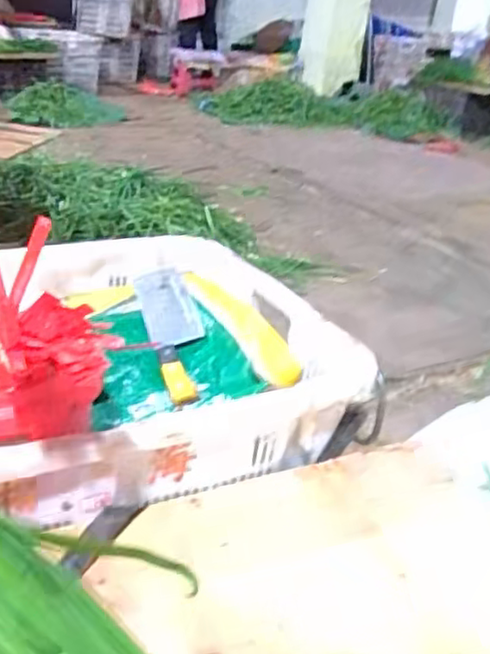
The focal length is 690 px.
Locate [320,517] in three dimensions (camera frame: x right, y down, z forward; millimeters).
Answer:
(72, 186, 683)

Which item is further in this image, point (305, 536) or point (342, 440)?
point (342, 440)

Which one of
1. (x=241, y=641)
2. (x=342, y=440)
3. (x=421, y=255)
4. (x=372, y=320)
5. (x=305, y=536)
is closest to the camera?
(x=241, y=641)

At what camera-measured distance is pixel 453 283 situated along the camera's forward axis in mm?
1768

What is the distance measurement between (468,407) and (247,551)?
0.728 m

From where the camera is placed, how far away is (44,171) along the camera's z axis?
1814 mm

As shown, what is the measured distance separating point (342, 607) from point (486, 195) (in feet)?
6.837

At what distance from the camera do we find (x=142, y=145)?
283.2 cm

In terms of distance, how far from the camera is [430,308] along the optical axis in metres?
1.680

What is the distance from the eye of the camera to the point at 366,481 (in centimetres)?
73.2

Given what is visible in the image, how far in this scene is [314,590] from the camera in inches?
23.82

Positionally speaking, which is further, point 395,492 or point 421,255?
point 421,255

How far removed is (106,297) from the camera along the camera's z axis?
3.108 ft

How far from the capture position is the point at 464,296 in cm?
173.1

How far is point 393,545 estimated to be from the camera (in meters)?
0.656

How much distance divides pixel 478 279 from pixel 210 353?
120.1 cm

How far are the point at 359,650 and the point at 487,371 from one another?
1.007 metres

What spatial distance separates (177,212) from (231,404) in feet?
3.960

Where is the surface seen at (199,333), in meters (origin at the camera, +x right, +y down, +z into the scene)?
(-0.058, 0.008, 0.851)

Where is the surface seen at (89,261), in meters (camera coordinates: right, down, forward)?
(-0.230, -0.095, 0.992)

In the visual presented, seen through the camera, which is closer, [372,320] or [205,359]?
[205,359]

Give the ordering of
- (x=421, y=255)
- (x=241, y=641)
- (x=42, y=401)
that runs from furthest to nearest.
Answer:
(x=421, y=255), (x=42, y=401), (x=241, y=641)

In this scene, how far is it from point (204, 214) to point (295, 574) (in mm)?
1330
